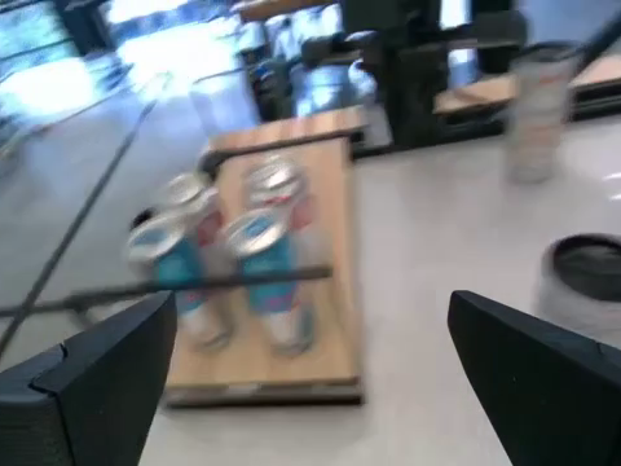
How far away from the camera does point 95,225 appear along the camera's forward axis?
2244mm

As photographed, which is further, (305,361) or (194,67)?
(194,67)

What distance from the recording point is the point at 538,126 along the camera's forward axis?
1.682 feet

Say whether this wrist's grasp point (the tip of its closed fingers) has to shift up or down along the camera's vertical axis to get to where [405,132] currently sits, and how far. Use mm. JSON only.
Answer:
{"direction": "up", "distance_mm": 110}

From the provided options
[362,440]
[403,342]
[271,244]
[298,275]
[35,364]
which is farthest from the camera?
[403,342]

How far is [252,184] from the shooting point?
15.17 inches

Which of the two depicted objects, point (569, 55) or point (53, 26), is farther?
point (53, 26)

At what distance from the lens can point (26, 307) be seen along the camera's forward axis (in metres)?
1.826

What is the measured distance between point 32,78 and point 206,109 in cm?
228.2

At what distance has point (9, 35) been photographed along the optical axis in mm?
3728

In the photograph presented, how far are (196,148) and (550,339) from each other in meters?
2.829

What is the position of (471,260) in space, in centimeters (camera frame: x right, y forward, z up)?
(18.0, 48.8, -3.1)

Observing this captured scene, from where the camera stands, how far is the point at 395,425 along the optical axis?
14.39 inches

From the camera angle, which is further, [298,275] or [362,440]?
[362,440]

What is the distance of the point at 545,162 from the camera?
54.4 cm

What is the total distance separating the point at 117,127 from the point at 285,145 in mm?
3043

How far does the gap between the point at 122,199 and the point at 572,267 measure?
8.194 feet

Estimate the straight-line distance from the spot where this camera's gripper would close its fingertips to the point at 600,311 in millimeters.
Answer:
213

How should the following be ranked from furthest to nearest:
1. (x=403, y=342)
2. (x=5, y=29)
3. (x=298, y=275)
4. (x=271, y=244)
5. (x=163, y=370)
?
(x=5, y=29) > (x=403, y=342) > (x=271, y=244) > (x=298, y=275) > (x=163, y=370)

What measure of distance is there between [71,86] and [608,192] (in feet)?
15.749

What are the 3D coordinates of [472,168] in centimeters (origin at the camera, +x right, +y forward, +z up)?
(22.9, 61.5, 9.1)

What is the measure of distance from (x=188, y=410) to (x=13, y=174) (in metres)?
3.456

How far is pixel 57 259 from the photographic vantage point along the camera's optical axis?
2.062m

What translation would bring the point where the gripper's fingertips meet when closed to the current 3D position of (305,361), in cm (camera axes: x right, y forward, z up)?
(-0.5, 26.3, -9.5)

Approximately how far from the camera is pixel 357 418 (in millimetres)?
375

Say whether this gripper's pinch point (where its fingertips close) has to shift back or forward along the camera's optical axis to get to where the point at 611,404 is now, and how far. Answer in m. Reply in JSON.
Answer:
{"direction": "back", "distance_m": 0.044}

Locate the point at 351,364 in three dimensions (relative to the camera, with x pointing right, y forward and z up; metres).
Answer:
(0.034, 0.364, -0.113)
